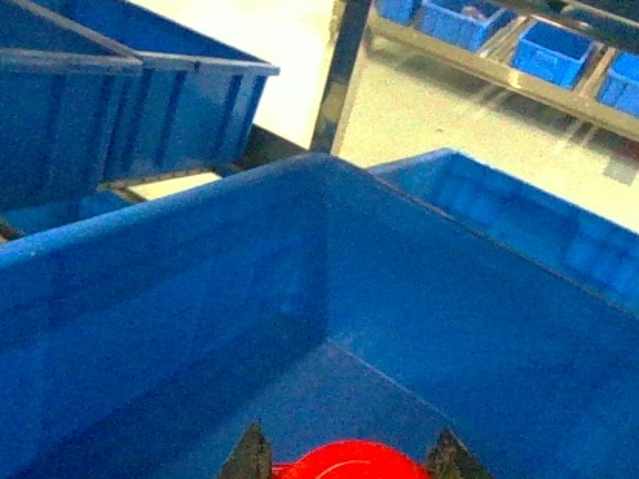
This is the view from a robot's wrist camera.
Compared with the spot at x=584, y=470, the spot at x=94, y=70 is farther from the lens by 7 inches.
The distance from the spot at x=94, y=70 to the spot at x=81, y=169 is 5 inches.
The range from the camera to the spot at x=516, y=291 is 19 inches.
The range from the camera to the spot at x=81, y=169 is 28 inches.
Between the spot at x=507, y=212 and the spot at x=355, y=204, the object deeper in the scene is the spot at x=507, y=212.
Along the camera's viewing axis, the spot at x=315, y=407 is 20 inches out.
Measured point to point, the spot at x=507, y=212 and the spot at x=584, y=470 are 19 inches apart.
